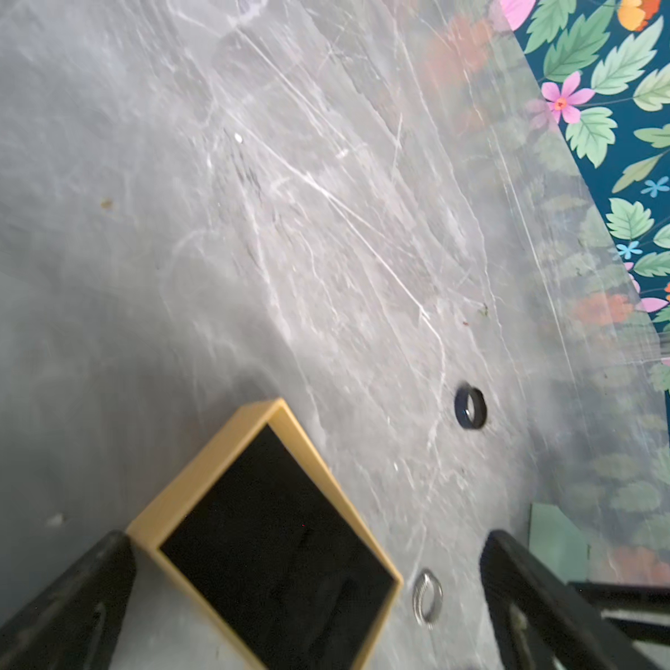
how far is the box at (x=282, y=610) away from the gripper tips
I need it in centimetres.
Around 2 cm to the box at (x=282, y=610).

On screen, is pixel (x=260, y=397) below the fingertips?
No.

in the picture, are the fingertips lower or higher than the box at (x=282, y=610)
The fingertips are higher in the picture.

